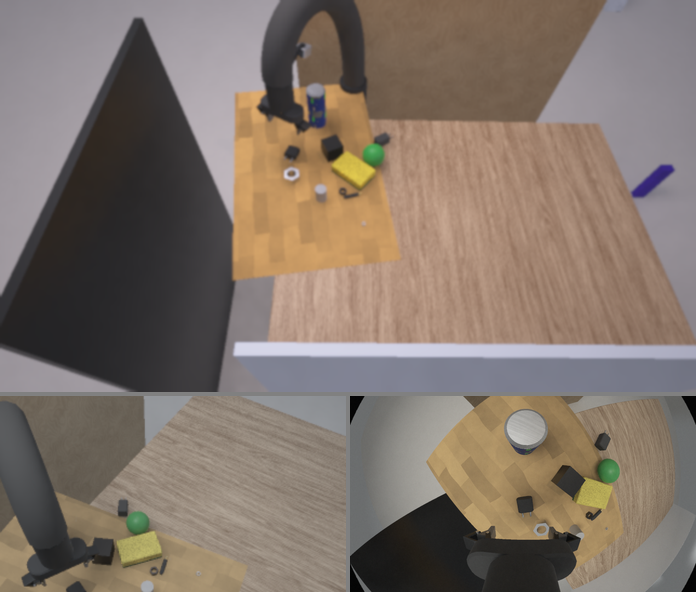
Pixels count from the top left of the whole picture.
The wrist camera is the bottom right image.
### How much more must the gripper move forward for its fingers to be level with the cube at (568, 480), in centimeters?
7.2 cm

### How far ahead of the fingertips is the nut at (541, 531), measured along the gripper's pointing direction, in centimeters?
11.4 cm

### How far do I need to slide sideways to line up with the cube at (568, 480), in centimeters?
right by 9.4 cm

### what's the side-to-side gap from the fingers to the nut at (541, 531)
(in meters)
right by 0.053 m

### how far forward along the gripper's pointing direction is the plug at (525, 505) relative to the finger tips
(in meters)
0.097 m

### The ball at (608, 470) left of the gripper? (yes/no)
no

